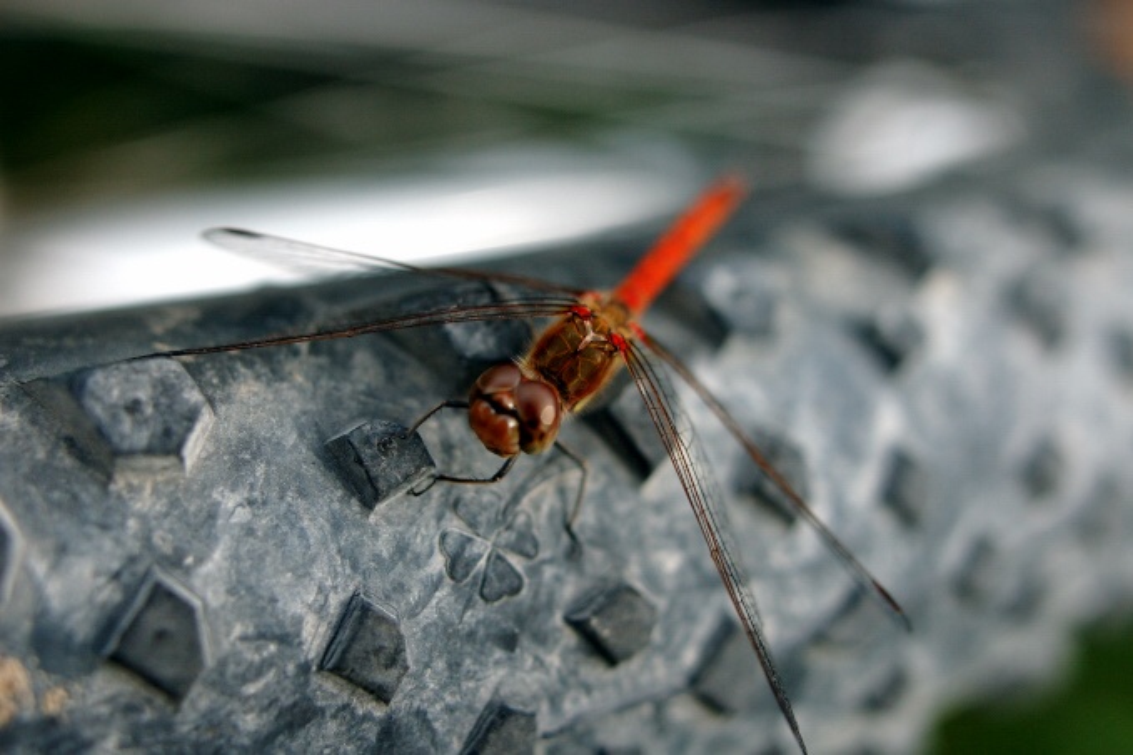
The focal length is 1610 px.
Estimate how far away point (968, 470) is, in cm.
12.3
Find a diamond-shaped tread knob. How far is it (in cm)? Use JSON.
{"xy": [146, 410], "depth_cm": 8.9}
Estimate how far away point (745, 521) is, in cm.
10.9
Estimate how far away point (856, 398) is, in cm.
11.7
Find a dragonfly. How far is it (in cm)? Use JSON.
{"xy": [584, 376], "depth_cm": 11.0}
